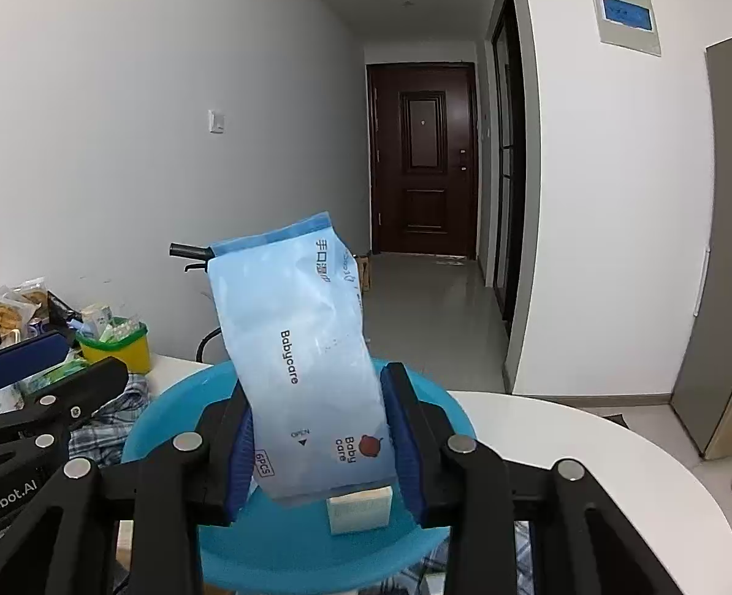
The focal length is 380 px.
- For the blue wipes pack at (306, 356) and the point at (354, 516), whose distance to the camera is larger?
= point at (354, 516)
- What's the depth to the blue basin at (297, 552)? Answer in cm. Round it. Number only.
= 30
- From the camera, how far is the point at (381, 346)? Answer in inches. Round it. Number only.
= 91
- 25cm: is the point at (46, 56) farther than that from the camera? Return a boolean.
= true
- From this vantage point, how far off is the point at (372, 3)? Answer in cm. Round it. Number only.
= 246
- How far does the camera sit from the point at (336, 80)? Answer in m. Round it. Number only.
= 2.71
